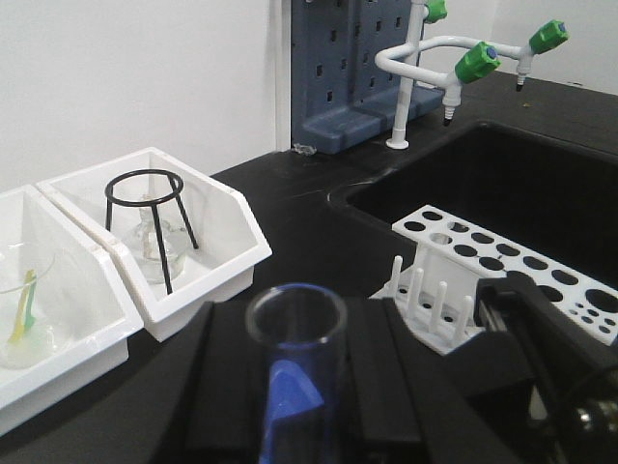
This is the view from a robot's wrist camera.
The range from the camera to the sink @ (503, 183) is 40.2 in.
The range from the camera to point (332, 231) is 26.7 in.
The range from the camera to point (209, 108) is 30.0 in.
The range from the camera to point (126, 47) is 24.8 in.
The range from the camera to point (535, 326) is 6.6 in.
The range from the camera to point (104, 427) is 2.8 in.
